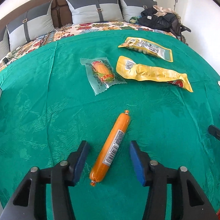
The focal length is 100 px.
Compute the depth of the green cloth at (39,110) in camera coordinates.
~14.8 centimeters

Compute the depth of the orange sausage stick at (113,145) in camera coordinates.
~10.9 centimeters

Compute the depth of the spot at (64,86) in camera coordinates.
~17.5 centimeters

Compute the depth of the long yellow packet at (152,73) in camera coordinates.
~17.2 centimeters

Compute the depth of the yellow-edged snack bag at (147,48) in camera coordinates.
~22.7 centimeters

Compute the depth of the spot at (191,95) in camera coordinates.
~17.4 centimeters

